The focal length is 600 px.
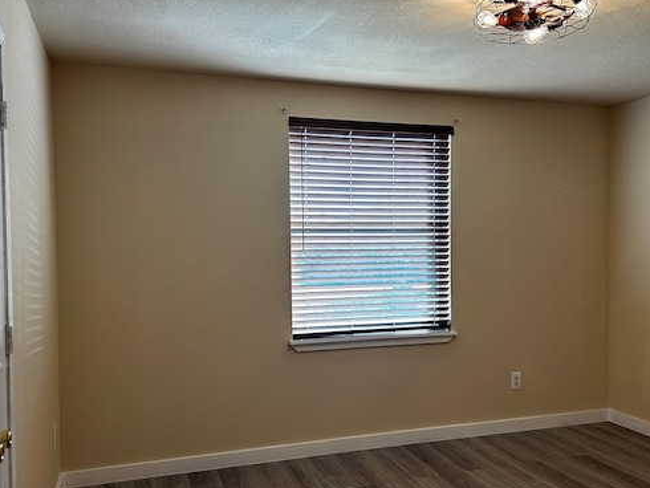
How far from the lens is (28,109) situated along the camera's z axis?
2.62 m

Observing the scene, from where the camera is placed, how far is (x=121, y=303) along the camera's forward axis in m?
3.60

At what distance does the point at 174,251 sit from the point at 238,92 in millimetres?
1057

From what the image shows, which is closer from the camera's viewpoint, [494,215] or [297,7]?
[297,7]

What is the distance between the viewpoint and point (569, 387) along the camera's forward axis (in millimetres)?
4494

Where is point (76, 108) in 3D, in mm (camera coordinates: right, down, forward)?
(-1408, -771, 3528)

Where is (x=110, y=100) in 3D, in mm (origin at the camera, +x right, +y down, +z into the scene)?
(-1235, -831, 3583)

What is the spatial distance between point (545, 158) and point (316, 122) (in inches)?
69.6

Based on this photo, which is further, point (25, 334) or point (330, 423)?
point (330, 423)

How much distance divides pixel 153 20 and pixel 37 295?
135 cm

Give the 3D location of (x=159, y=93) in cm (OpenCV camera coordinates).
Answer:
(-98, -89, 366)

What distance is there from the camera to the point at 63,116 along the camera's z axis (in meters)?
3.51

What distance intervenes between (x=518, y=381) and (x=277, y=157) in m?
2.38

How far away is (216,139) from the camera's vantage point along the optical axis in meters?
3.76

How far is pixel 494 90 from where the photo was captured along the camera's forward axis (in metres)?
4.09

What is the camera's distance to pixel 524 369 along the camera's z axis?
4.39 m

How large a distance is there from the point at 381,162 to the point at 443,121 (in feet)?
1.82

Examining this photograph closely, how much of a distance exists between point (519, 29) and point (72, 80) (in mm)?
2442

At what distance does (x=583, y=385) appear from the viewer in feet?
14.8

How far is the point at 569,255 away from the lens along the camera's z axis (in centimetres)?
447

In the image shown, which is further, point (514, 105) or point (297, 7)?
point (514, 105)
